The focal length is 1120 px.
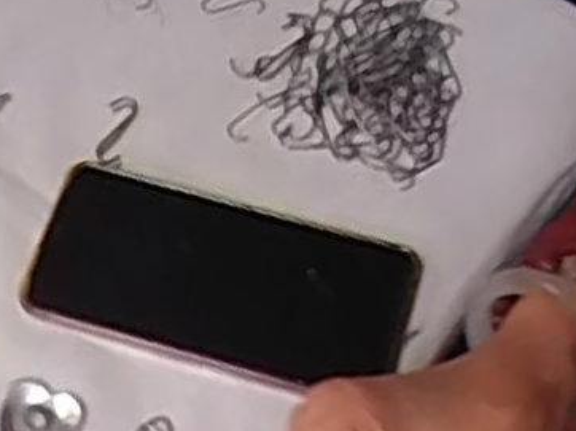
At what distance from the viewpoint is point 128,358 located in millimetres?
486

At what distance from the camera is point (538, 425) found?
334 mm

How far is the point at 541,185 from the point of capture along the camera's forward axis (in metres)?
0.529

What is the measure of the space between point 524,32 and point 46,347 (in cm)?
27.6

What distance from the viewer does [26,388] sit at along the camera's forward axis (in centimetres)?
47.6

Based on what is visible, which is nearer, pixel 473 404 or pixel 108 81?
pixel 473 404

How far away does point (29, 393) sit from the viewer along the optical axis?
0.474 metres

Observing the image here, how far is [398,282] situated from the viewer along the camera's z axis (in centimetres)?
50.0

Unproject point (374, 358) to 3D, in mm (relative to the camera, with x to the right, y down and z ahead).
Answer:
(38, 63, 490)

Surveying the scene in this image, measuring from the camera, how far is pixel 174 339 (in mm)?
491

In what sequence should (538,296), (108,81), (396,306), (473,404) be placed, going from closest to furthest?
(473,404)
(538,296)
(396,306)
(108,81)

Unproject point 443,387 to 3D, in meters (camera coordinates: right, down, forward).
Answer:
(0.046, 0.052, 0.338)

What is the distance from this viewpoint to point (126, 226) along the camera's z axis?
1.669 feet

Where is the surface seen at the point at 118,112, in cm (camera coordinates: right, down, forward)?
(-8.1, -5.0, 53.9)

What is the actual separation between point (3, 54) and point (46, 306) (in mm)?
138

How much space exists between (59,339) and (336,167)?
151mm

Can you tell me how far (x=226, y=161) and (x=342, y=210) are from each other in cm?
6.0

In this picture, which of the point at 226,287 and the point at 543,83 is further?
the point at 543,83

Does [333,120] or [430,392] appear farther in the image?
[333,120]

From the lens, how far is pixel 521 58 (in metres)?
0.558

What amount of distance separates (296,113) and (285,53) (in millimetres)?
33

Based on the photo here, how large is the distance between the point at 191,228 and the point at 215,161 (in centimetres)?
3.8

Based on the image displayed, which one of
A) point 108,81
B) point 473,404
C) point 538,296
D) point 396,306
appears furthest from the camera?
point 108,81
